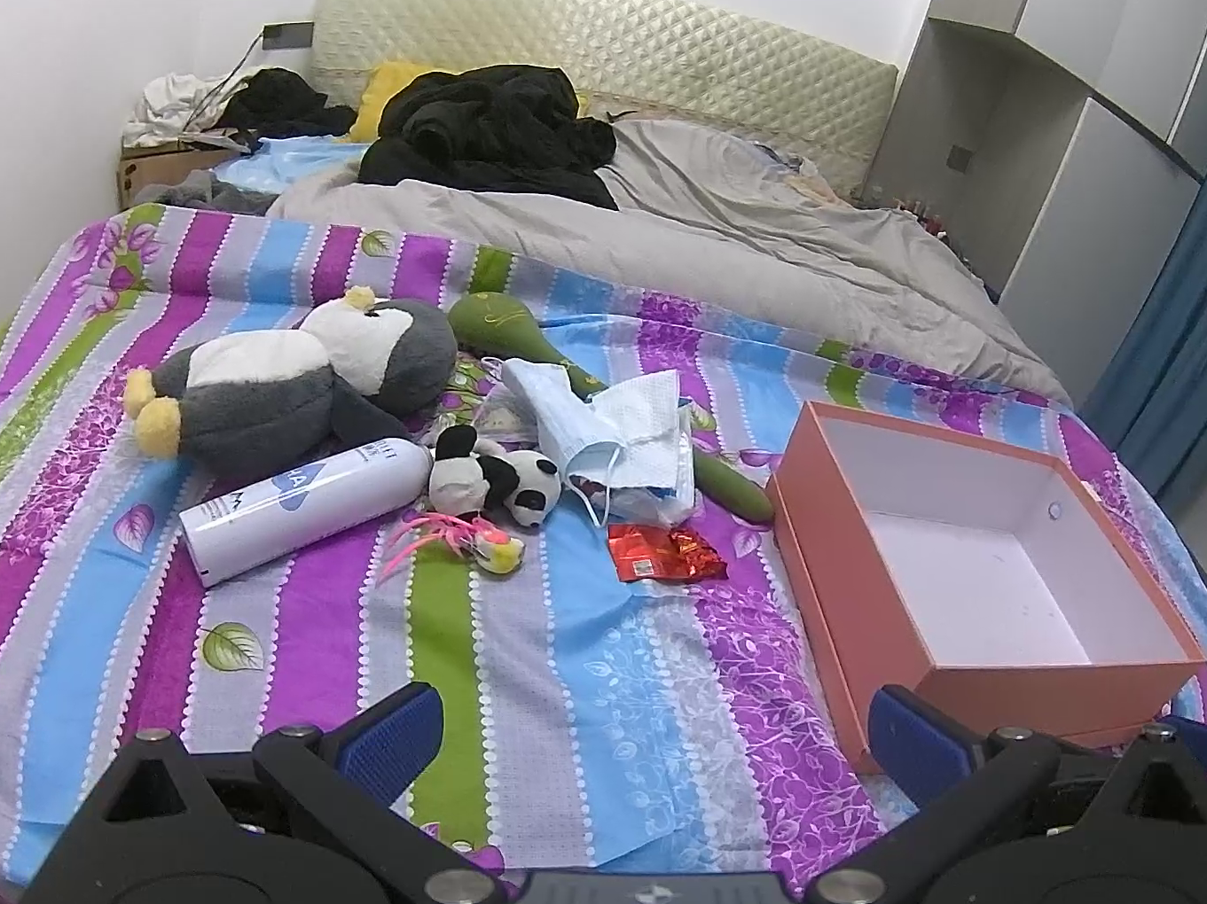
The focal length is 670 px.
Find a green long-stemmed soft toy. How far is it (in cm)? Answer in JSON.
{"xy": [498, 325], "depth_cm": 72.3}
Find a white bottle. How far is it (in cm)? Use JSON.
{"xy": [262, 521], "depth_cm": 43.0}
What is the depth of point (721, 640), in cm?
49.6
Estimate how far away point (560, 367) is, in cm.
68.2
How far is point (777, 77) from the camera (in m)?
1.715
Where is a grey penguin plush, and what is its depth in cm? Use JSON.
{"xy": [247, 405], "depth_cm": 44.4}
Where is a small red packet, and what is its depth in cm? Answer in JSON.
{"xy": [646, 553], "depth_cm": 55.5}
